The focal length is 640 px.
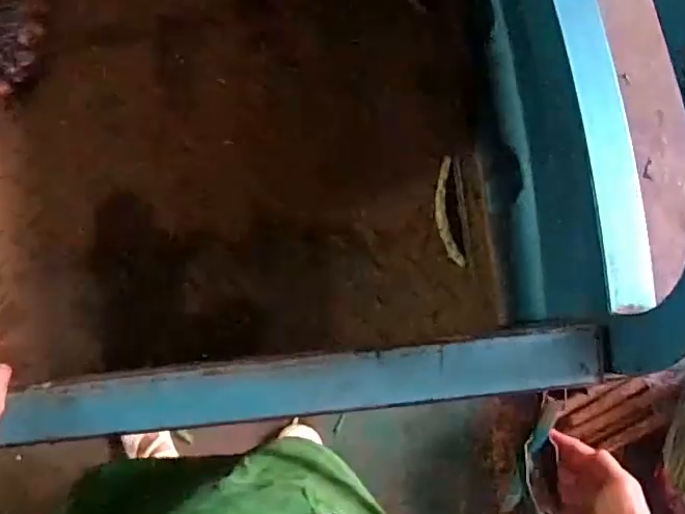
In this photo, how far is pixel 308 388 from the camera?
0.400m

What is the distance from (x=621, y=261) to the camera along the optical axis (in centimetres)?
40.6

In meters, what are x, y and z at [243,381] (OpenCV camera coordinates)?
(-0.063, 0.078, 0.396)

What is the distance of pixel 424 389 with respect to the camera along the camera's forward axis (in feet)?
1.326

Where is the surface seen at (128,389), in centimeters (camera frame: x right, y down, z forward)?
(-13.7, 8.1, 38.4)

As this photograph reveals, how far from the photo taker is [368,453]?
4.169 feet

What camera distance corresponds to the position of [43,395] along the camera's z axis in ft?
1.209

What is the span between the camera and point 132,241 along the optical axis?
75.0 cm

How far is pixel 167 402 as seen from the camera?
38.5 centimetres

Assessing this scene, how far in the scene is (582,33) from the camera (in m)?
0.430

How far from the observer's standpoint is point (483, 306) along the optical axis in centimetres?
70.2

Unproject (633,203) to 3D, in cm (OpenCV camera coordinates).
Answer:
(20.0, -4.6, 41.3)
